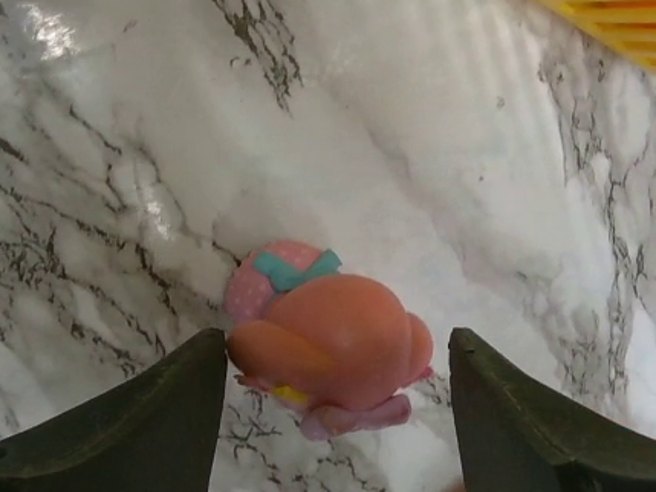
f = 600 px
Question: Which is closest to the camera between the pink-and-orange toy at (328, 330) and the spot at (549, 485)?
Answer: the spot at (549, 485)

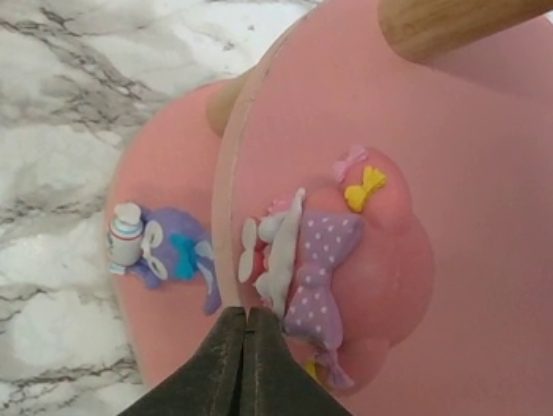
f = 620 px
Question: Which is closest to the camera between the dotted bow at (340, 252) and the board at (506, 252)?
Answer: the dotted bow

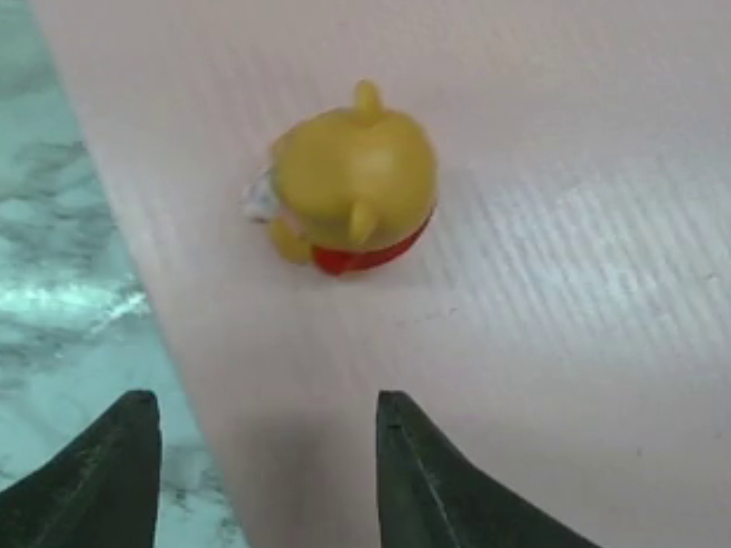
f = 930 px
Question: Which is closest to the camera between the orange-yellow toy at (351, 184) and the spot at (579, 224)?
Answer: the orange-yellow toy at (351, 184)

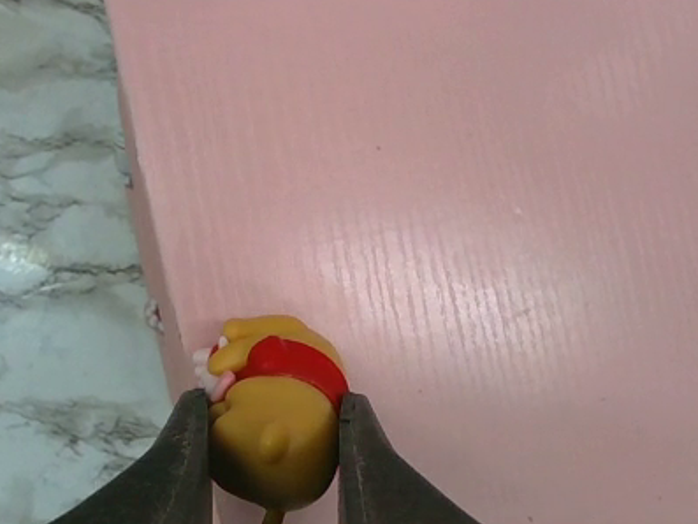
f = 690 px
Question: Which is closest to the camera between the orange bear figurine at (273, 382) and the spot at (361, 36)?
Answer: the orange bear figurine at (273, 382)

